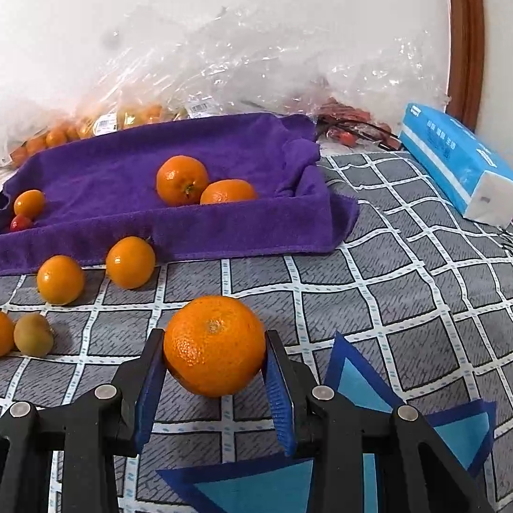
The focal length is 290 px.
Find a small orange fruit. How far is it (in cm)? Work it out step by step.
Location: (131, 260)
Edge pixels: (112, 281), (149, 244)
Apparent span = √((149 - 112)² + (281 - 244)²) = 52 px
Physical span ≈ 3.3 cm
Depth = focal length × physical span / apparent span = 290 × 3.3 / 52 = 18.4 cm
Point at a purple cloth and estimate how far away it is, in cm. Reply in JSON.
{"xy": [97, 184], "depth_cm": 29.5}
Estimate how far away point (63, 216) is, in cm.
25.7
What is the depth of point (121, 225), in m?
0.184
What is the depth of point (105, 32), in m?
0.371
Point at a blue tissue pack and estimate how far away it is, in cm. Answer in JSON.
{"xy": [445, 160], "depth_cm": 20.4}
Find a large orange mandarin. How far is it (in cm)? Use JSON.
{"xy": [215, 345], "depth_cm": 9.7}
